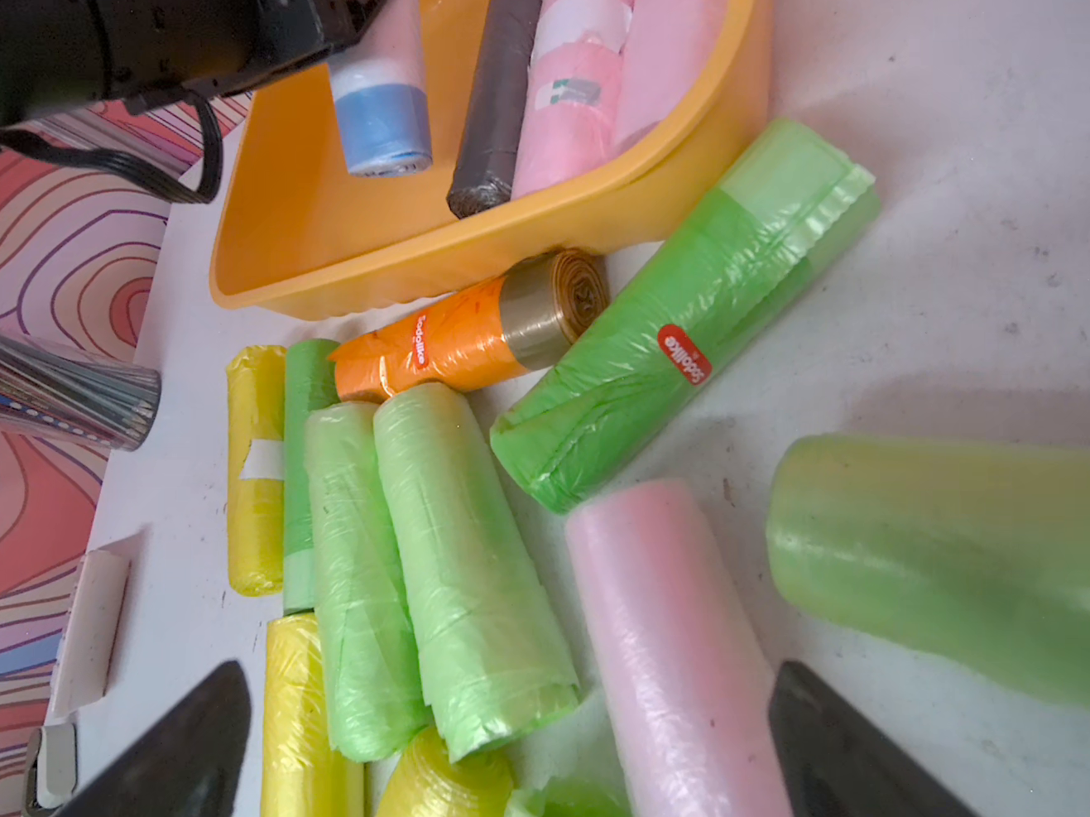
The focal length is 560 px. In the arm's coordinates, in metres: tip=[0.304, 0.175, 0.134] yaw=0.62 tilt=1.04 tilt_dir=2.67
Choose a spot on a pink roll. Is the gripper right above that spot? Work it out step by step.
Pink roll: pixel (677, 671)
Going straight down, the gripper lands at: (695, 673)
Offset right in the picture ≈ -0.004 m
Offset up in the picture ≈ 0.001 m
Picture right, in the arm's axes = (cos(yaw), sin(yaw)) = (cos(0.62), sin(0.62)) = (0.814, 0.581)
Picture up, in the arm's axes = (-sin(yaw), cos(yaw)) = (-0.581, 0.814)
Move = offset right × picture right + offset up × picture up = -0.004 × (0.814, 0.581) + 0.001 × (-0.581, 0.814) = (-0.004, -0.002) m
New position = tip + move = (0.304, 0.175) + (-0.004, -0.002) = (0.300, 0.173) m
Length of the move = √((-0.004)² + (-0.002)²) = 0.004 m
Lined up (within 0.02 m)? 0.004 < 0.02, so yes
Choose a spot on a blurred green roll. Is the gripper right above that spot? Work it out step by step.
Blurred green roll: pixel (1073, 595)
Going straight down, the gripper lands at: (695, 673)
Offset right in the picture ≈ 0.082 m
Offset up in the picture ≈ 0.017 m
Picture right, in the arm's axes = (cos(yaw), sin(yaw)) = (cos(0.62), sin(0.62)) = (0.814, 0.581)
Picture up, in the arm's axes = (-sin(yaw), cos(yaw)) = (-0.581, 0.814)
Move = offset right × picture right + offset up × picture up = 0.082 × (0.814, 0.581) + 0.017 × (-0.581, 0.814) = (0.057, 0.061) m
New position = tip + move = (0.304, 0.175) + (0.057, 0.061) = (0.361, 0.236) m
Length of the move = √(0.057² + 0.061²) = 0.083 m
Lined up (within 0.02 m)? 0.083 ≥ 0.02, so no
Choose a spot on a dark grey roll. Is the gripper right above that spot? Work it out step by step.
Dark grey roll: pixel (498, 68)
Going straight down, the gripper lands at: (695, 673)
Offset right in the picture ≈ -0.066 m
Offset up in the picture ≈ 0.256 m
Picture right, in the arm's axes = (cos(yaw), sin(yaw)) = (cos(0.62), sin(0.62)) = (0.814, 0.581)
Picture up, in the arm's axes = (-sin(yaw), cos(yaw)) = (-0.581, 0.814)
Move = offset right × picture right + offset up × picture up = -0.066 × (0.814, 0.581) + 0.256 × (-0.581, 0.814) = (-0.202, 0.170) m
New position = tip + move = (0.304, 0.175) + (-0.202, 0.170) = (0.102, 0.345) m
Length of the move = √((-0.202)² + 0.170²) = 0.264 m
Lined up (within 0.02 m)? 0.264 ≥ 0.02, so no
